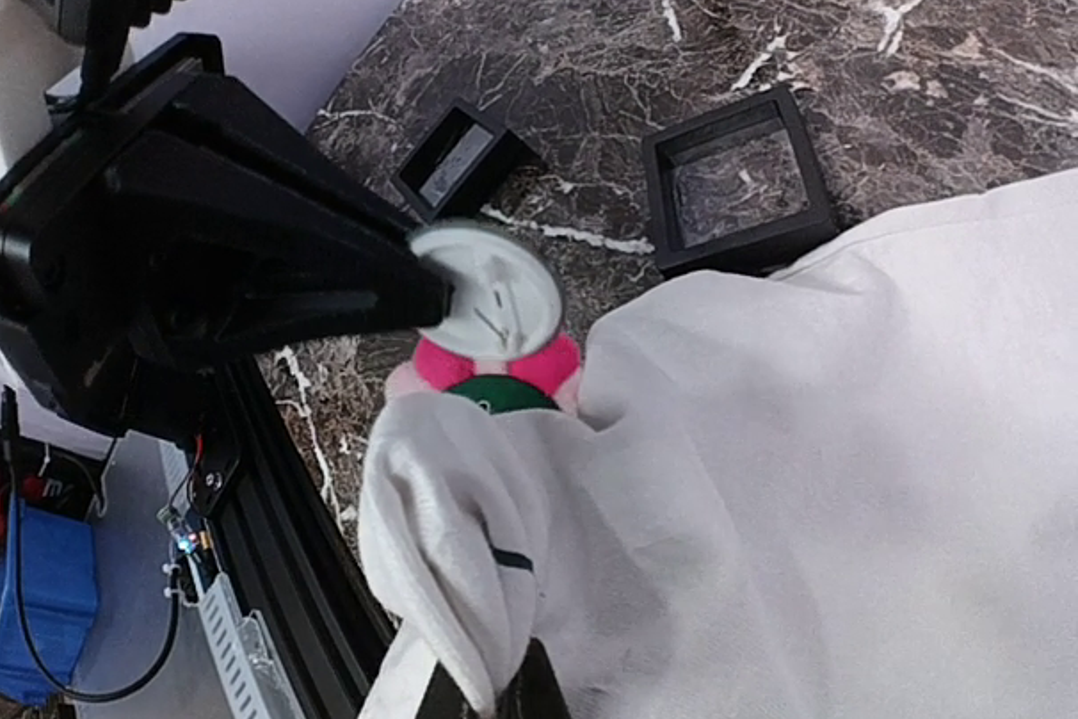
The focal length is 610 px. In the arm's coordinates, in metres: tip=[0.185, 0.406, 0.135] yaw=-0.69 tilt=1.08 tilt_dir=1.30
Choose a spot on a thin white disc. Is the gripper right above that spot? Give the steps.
Thin white disc: pixel (506, 308)
Going straight down, the gripper lands at: (713, 648)
Offset right in the image ≈ -0.001 m
Offset up in the image ≈ 0.074 m
Image right, in the arm's axes = (cos(yaw), sin(yaw)) = (cos(-0.69), sin(-0.69)) = (0.771, -0.637)
Image up, in the arm's axes = (-sin(yaw), cos(yaw)) = (0.637, 0.771)
Move = offset right × image right + offset up × image up = -0.001 × (0.771, -0.637) + 0.074 × (0.637, 0.771) = (0.046, 0.058) m
Target = tip + move = (0.185, 0.406) + (0.046, 0.058) = (0.231, 0.464) m
Length of the move = √(0.046² + 0.058²) = 0.074 m
Lined up (within 0.02 m)? 0.074 ≥ 0.02, so no
